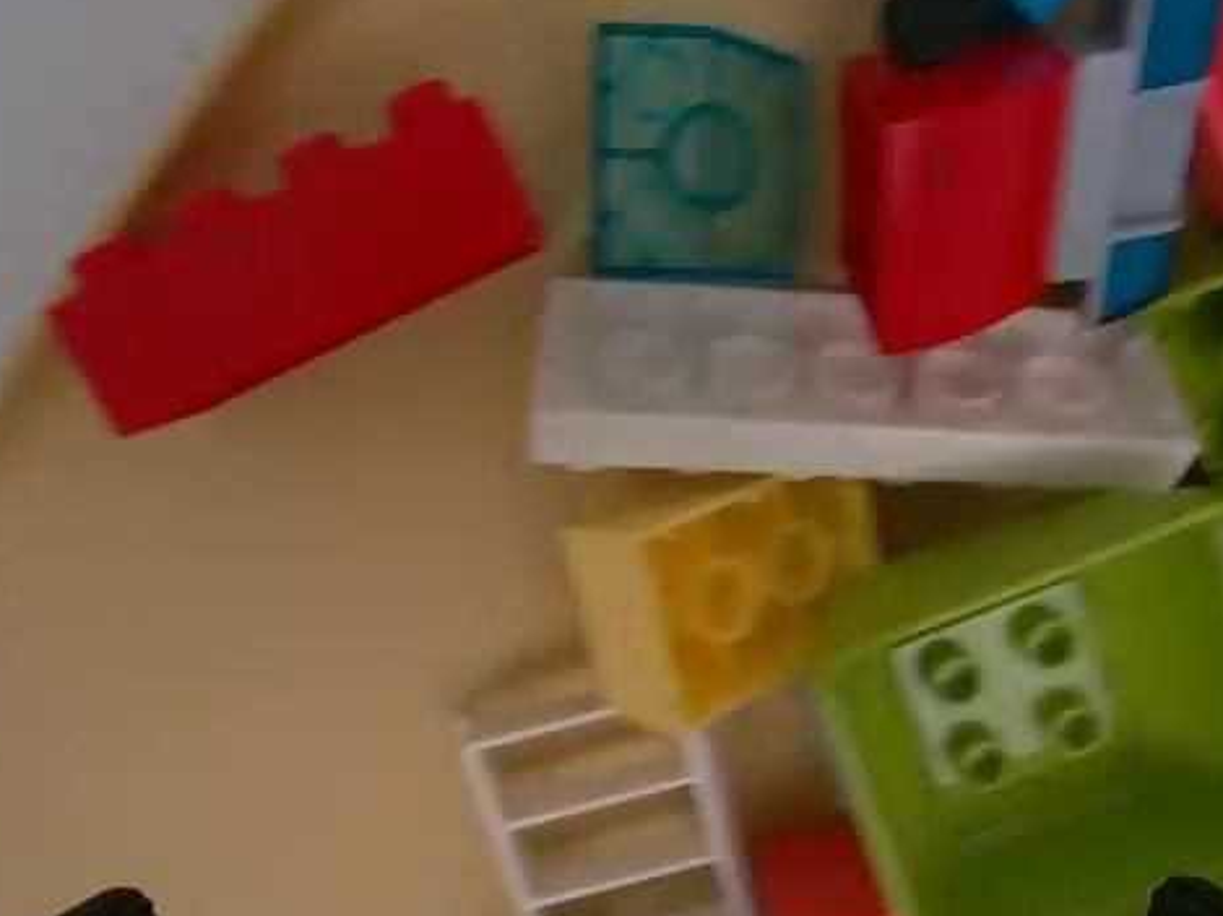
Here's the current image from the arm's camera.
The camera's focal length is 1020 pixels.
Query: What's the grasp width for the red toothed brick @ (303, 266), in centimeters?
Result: Approximately 2.2 centimeters
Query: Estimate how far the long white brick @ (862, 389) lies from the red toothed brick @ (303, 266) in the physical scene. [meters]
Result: Approximately 0.079 meters
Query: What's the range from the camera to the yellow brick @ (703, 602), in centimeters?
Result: Approximately 15.1 centimeters
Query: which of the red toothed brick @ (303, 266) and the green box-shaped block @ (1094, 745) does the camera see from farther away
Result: The green box-shaped block
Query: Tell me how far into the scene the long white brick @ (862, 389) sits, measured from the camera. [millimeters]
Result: Approximately 148 millimeters
